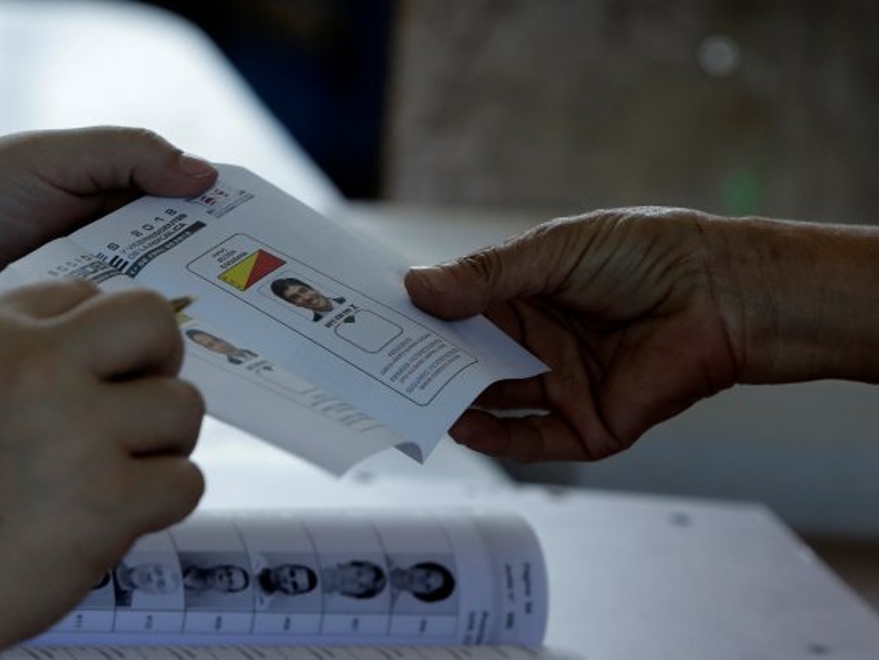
Input: What's the distance from my viewpoint to the ballot paper at pixel (x=288, y=318) (centimetres)? Tell me briefly.
Output: It's about 94.4 cm away.
Input: What's the distance from my viewpoint to point (x=211, y=566) (centimetres)? Tell me briefly.
Output: It's about 96.0 cm away.
Input: What's the distance from my viewpoint to point (x=443, y=299) (centimetres)? Tell me briefly.
Output: It's about 100.7 cm away.
Input: What's the distance from my viewpoint to point (x=79, y=189) (centimetres)? Tell me briefly.
Output: It's about 104.2 cm away.
Input: What's the distance from my viewpoint to point (x=844, y=347) (centimetres)? Tell me briefly.
Output: It's about 108.0 cm away.
Input: Taking depth into account, what's the distance between the ballot paper at pixel (x=288, y=318) and point (x=211, y=566) (centimetres)? Tell me briefly.
Output: 10.9 cm
